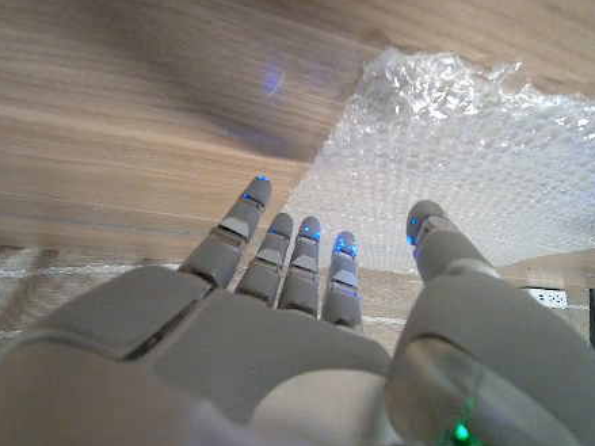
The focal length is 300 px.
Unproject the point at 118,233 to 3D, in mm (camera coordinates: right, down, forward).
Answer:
(-265, 17, 479)

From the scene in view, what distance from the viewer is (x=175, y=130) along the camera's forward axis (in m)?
0.201

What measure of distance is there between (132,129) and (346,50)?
146 millimetres

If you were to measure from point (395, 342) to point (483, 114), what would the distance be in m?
0.703

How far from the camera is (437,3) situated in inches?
4.14

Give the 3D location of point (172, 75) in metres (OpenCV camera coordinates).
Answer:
(-0.059, -0.065, 0.155)

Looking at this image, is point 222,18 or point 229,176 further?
point 229,176

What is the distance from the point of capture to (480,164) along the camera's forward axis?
199 millimetres

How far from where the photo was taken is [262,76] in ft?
0.486

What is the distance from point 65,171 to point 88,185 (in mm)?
27

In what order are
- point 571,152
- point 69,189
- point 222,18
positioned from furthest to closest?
point 69,189, point 571,152, point 222,18

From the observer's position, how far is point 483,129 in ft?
0.540

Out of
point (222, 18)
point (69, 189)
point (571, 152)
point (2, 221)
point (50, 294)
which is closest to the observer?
point (222, 18)

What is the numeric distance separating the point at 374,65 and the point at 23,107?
20.2 centimetres

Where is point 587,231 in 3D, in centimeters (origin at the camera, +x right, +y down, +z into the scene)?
(32.0, 0.8, 30.3)

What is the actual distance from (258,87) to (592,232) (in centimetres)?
38.6

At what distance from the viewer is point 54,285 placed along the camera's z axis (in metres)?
0.636

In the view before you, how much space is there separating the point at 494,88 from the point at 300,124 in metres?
0.100

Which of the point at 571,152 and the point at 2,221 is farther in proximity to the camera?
the point at 2,221

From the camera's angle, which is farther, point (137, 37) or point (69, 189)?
point (69, 189)

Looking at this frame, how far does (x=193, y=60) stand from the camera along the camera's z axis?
0.473 feet

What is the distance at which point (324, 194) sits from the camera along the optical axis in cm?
27.3

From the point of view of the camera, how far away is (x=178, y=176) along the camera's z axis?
267mm
